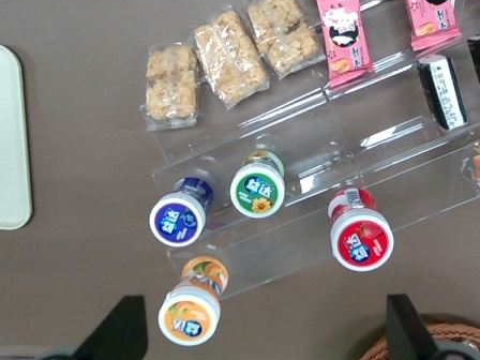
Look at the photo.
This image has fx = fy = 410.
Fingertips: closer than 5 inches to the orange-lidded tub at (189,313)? No.
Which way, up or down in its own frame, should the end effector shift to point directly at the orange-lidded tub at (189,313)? Down.
